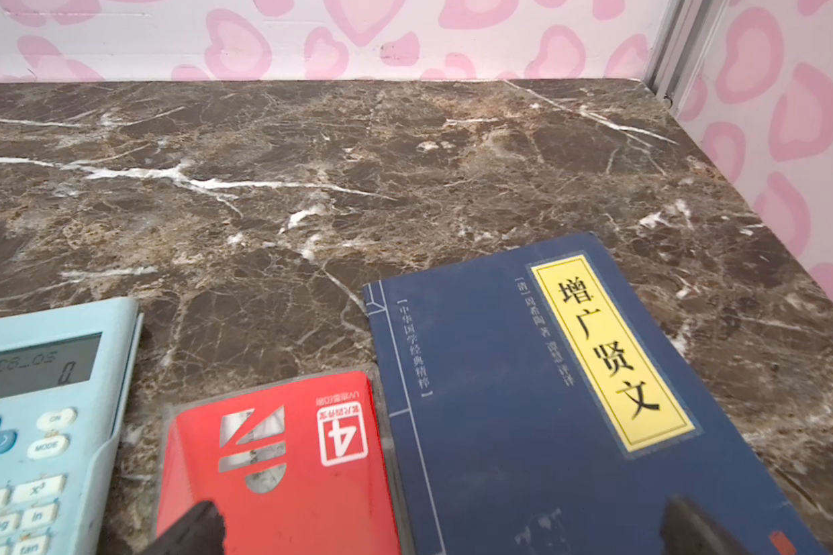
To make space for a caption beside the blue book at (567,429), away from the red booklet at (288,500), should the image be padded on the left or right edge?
right
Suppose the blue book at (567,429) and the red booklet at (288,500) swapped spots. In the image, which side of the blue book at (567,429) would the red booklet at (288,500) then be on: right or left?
right
